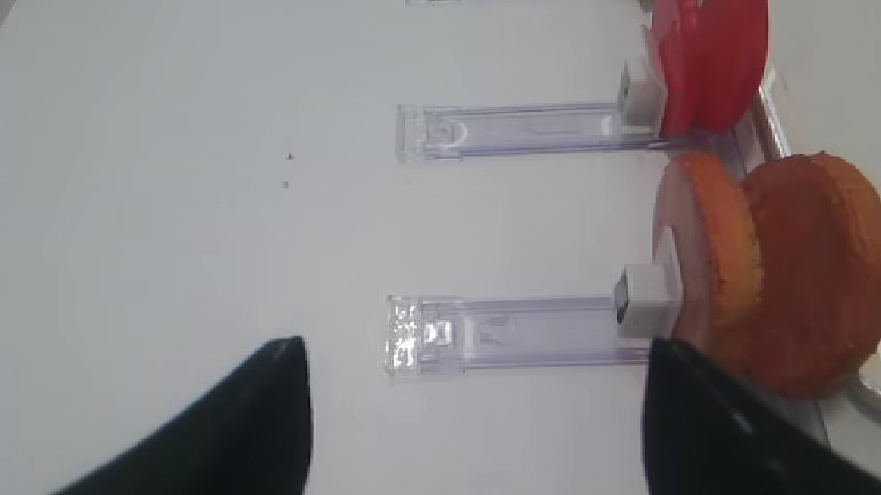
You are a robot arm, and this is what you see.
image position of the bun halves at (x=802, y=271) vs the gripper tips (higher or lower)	higher
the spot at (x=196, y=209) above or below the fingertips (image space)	above
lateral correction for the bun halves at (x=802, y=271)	right
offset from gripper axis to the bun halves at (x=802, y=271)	0.128m to the right, 0.058m down
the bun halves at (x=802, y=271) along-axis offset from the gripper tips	0.146m
